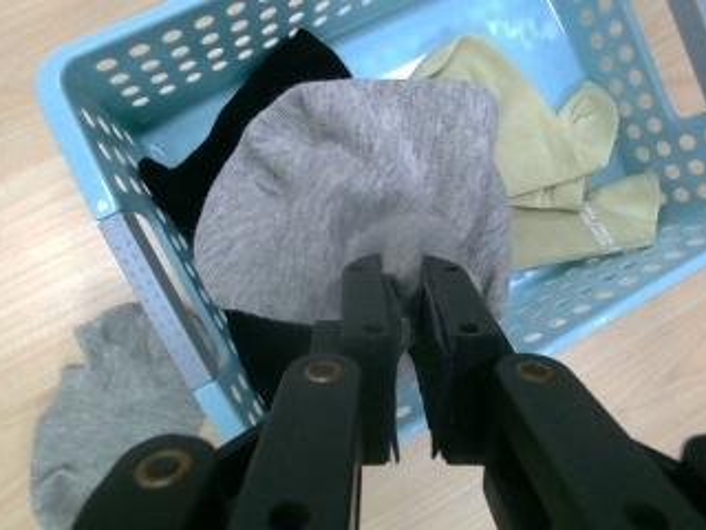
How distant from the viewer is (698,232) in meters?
0.260

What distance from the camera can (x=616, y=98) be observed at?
11.47 inches

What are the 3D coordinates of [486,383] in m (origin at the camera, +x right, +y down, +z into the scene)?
(0.022, 0.019, 0.077)

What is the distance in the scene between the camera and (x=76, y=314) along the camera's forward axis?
0.268 m

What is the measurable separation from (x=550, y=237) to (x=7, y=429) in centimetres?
33.2

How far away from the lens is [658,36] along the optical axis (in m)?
0.317

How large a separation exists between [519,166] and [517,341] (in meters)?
0.111

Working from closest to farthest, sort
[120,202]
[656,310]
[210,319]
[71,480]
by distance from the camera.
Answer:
1. [120,202]
2. [210,319]
3. [71,480]
4. [656,310]

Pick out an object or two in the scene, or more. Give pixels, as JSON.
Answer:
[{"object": "grey sock", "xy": [360, 188]}]

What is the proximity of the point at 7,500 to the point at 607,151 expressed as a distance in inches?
15.82

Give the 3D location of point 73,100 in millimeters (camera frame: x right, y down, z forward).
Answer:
(-113, -67, 194)

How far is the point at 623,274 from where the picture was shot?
0.256m

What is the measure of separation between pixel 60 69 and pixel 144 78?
0.045m

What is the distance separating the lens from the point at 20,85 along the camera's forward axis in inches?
10.07

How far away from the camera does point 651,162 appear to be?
0.290 meters

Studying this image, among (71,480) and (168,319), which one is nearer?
(168,319)

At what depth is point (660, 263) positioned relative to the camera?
24.6 cm

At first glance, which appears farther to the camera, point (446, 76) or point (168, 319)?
point (446, 76)
